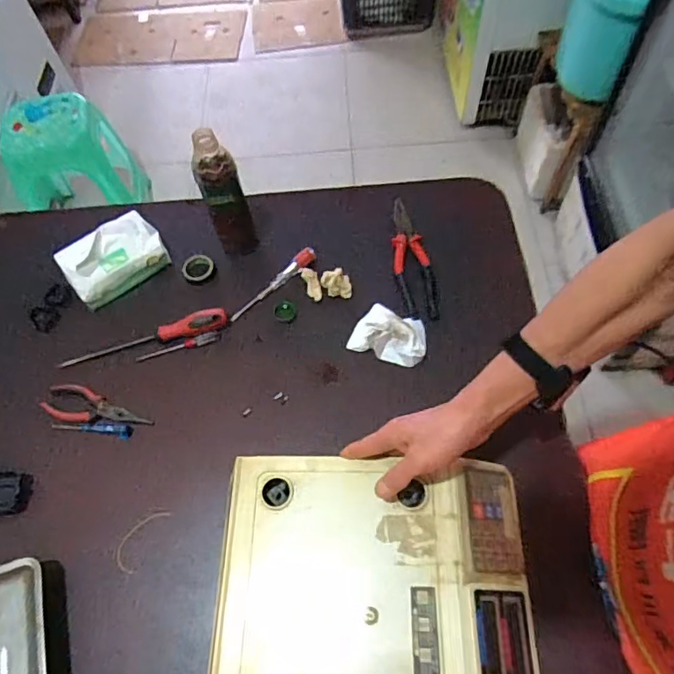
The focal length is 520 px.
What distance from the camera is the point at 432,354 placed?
0.724 metres

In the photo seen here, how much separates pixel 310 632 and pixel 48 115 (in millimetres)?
1610

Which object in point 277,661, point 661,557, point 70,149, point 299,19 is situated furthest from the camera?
point 299,19

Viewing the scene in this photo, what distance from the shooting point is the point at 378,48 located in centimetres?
221.7

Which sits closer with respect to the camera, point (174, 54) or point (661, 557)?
point (661, 557)

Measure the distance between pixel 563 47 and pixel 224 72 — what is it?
1328mm

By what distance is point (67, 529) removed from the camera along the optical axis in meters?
0.654

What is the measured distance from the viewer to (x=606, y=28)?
1394 millimetres

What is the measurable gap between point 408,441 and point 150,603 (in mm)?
367

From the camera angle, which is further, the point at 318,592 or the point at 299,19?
the point at 299,19

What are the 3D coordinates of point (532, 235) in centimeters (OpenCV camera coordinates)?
(61.0, -31.8, 163.6)

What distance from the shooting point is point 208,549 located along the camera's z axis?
0.636 metres

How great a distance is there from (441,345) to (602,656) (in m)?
0.398

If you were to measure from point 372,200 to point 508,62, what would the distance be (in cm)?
128.3

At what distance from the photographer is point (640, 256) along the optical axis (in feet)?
1.443

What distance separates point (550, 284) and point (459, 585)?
4.239 feet

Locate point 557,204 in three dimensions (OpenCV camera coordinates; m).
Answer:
(0.727, -0.439, 1.731)

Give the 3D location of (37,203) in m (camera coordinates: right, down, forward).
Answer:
(-1.005, -0.448, 1.757)

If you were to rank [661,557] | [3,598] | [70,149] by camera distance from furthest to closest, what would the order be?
[70,149]
[3,598]
[661,557]

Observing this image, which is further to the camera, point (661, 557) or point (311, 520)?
point (311, 520)

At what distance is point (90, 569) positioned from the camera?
0.631 meters

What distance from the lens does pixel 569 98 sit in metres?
1.537

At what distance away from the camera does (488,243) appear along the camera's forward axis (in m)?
0.807
